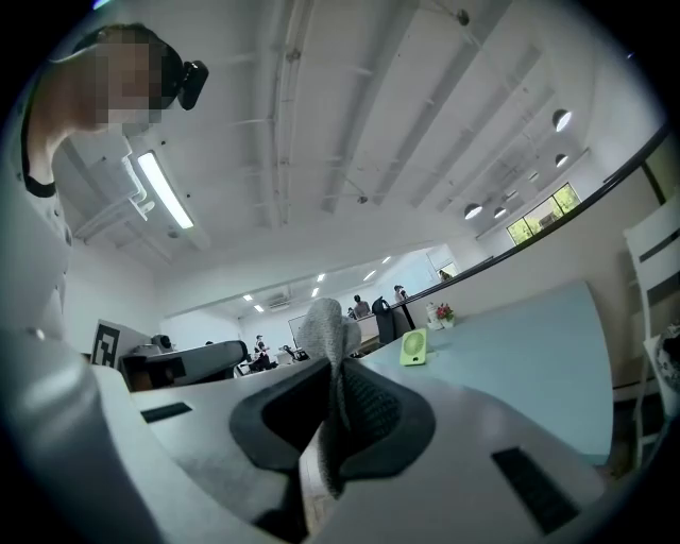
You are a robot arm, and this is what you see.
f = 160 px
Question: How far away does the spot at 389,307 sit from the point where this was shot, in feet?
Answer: 4.9

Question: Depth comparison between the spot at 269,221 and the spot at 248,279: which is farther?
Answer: spot at 269,221

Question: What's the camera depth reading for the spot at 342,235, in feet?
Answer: 11.7

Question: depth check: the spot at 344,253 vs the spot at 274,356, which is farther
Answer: spot at 274,356

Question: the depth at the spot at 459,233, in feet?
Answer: 16.4

